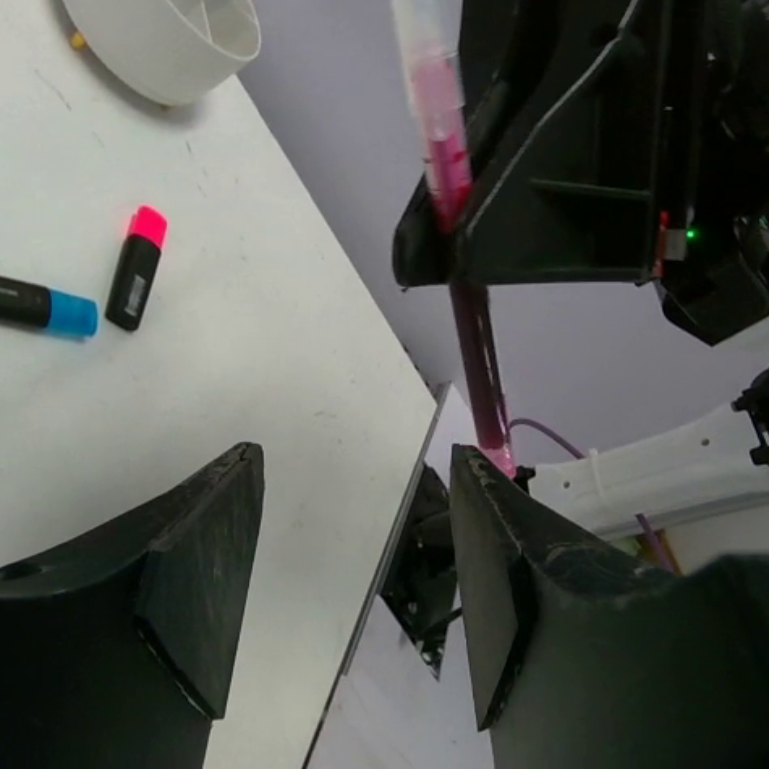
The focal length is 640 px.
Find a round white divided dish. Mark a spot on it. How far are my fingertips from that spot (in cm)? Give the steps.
Where the fingertips would meet: at (353, 458), depth ≈ 14.9 cm
Round white divided dish: at (170, 44), depth ≈ 47.9 cm
Ahead = object depth - fingertip depth = 47.9 - 14.9 = 33.0 cm
Right of the fingertips ≈ -15.1 cm
Down from the fingertips ≈ -27.7 cm
Distance = sqrt(ahead^2 + right^2 + down^2) = sqrt(33.0^2 + (-15.1)^2 + (-27.7)^2) = 45.7 cm
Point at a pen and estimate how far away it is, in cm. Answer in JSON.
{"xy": [429, 57], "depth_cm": 12.4}
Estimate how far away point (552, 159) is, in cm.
15.8
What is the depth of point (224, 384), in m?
0.509
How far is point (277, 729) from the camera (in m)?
0.434
